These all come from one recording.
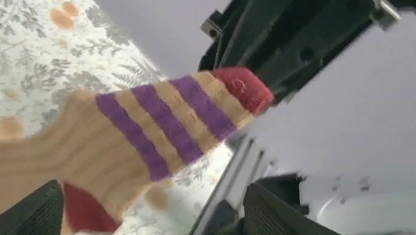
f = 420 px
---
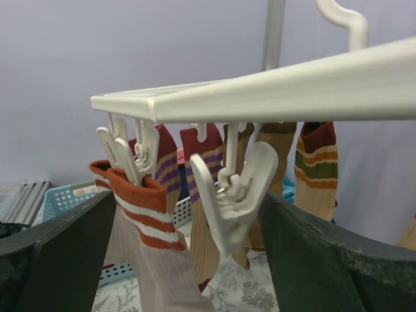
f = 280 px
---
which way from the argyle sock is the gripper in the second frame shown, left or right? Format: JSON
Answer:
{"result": "left"}
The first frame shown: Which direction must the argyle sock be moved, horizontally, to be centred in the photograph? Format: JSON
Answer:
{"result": "right"}
